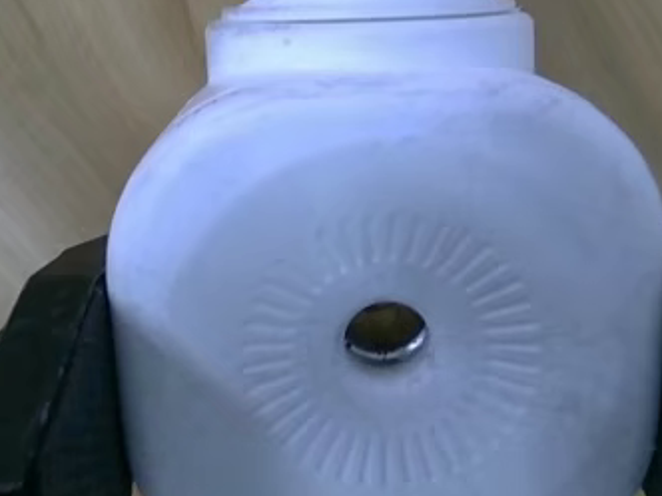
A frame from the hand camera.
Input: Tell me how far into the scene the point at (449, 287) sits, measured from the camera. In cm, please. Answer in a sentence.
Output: From the lens, the point at (449, 287) is about 7.9 centimeters away.
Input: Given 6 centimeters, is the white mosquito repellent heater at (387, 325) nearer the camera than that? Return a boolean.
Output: False
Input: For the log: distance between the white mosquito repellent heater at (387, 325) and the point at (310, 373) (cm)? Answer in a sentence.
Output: Taking depth into account, the white mosquito repellent heater at (387, 325) and the point at (310, 373) are 1.0 centimeters apart.
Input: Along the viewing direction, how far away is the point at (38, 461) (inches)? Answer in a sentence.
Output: The distance between the lens and the point at (38, 461) is 2.5 inches.
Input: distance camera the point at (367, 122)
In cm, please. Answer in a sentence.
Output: The point at (367, 122) lies at roughly 7.3 centimeters from the camera.
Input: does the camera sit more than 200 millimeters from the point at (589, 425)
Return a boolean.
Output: False
